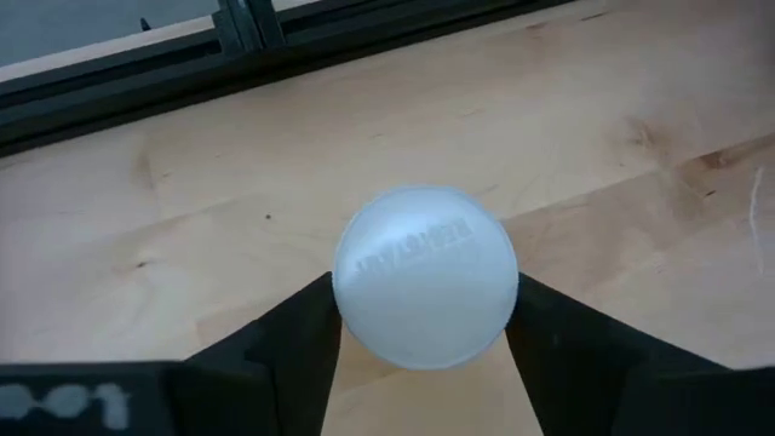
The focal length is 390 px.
(1) Work out how far the gripper fingertips are from the round white cap at x=424, y=273. In m, please. No need to be exact. Tell me briefly.
Solution: The round white cap at x=424, y=273 sits 0.02 m from the gripper's fingertips.
